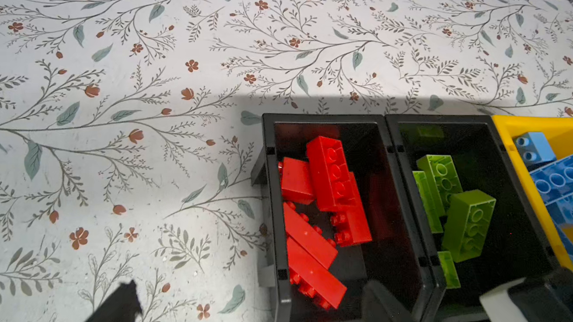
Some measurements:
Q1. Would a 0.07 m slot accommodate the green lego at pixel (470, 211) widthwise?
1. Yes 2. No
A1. 1

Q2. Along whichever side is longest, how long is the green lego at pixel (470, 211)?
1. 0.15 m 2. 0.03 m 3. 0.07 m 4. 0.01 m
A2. 3

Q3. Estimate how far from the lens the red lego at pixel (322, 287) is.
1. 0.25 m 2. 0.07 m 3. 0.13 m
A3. 1

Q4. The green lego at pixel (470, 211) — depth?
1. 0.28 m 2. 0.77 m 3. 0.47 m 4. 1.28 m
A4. 1

